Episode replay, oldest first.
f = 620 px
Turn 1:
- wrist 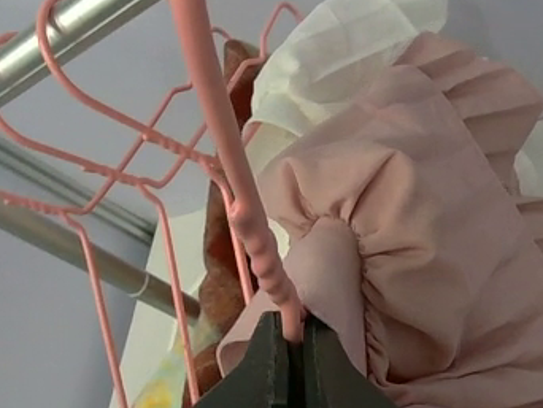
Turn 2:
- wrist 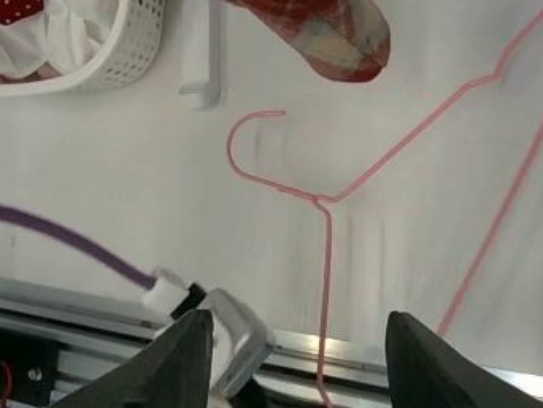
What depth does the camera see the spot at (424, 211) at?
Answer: Around 48.9 centimetres
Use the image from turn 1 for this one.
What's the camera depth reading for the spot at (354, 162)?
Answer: Around 21.1 centimetres
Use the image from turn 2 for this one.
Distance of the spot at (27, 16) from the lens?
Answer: Around 56.0 centimetres
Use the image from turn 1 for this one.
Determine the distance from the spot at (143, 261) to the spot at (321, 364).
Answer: Around 107.8 centimetres
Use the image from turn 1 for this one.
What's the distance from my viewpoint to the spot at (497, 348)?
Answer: Around 21.7 centimetres
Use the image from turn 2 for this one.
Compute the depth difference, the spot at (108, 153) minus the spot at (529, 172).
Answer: Around 17.3 centimetres
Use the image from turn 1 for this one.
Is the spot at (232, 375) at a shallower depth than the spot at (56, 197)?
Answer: Yes
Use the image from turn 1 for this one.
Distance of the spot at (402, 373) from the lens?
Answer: Around 20.2 centimetres
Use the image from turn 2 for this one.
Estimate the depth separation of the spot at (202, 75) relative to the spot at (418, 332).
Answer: Around 44.7 centimetres
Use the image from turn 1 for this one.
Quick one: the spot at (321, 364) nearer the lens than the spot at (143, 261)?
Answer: Yes
